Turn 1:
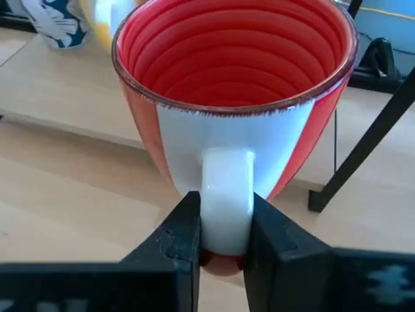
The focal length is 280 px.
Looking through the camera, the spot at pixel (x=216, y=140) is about 0.092 metres away.
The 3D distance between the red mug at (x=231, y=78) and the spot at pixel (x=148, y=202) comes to 0.171 metres.
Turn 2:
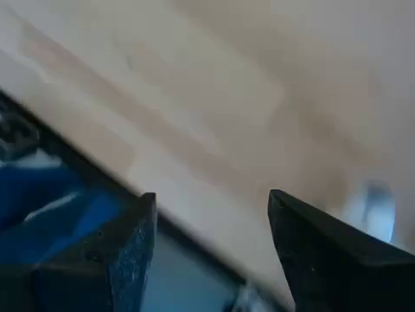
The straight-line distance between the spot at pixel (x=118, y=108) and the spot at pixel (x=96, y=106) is 0.028 metres.
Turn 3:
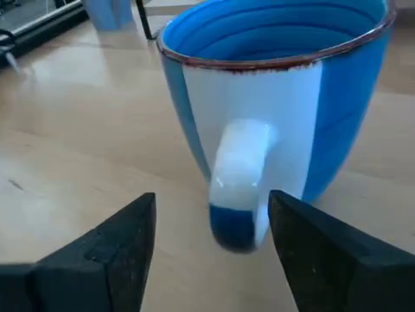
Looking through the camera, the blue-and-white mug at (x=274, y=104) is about 0.095 metres away.
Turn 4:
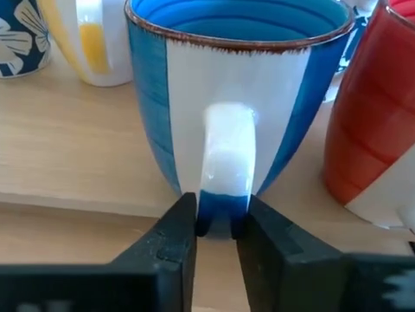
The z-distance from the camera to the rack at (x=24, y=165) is 0.179 metres.
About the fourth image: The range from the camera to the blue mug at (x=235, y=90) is 0.091 metres.
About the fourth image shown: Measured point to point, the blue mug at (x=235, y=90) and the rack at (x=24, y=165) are 0.160 metres apart.
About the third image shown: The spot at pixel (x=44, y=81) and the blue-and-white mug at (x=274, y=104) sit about 0.376 metres from each other.
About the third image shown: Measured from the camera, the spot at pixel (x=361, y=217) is 0.159 metres away.
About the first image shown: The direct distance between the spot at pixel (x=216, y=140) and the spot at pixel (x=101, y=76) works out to 0.285 metres.
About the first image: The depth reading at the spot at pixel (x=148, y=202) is 0.283 metres.
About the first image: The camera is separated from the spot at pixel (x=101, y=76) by 0.330 metres.
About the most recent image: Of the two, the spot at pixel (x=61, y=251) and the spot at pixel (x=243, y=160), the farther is the spot at pixel (x=61, y=251).
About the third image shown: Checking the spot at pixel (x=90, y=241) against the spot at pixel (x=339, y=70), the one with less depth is the spot at pixel (x=90, y=241).
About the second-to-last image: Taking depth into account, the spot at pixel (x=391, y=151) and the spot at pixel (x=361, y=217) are 0.058 metres apart.
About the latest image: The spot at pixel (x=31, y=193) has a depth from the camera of 0.166 metres.
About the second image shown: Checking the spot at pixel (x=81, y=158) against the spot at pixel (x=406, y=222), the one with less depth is the spot at pixel (x=406, y=222).
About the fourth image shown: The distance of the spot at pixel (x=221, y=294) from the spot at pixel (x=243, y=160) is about 0.128 metres.
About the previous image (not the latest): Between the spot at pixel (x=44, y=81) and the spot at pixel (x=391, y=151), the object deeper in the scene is the spot at pixel (x=44, y=81).
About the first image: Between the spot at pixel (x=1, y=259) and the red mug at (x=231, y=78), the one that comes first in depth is the red mug at (x=231, y=78).
